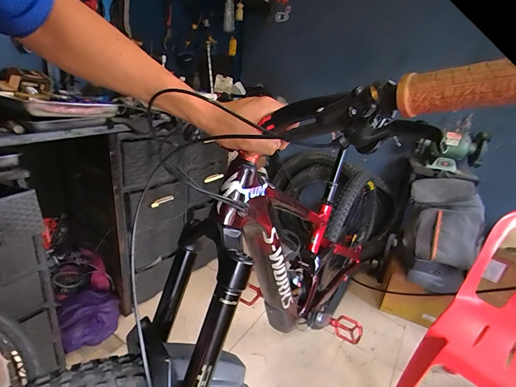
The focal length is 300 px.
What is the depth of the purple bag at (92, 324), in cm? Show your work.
Edges: (88, 287), (88, 346)
Actual size ~ 24.5 cm
Apparent size = 346 - 287 = 59 px
Distance = focal length * actual size / apparent size = 300 * 24.5 / 59 = 124.6 cm
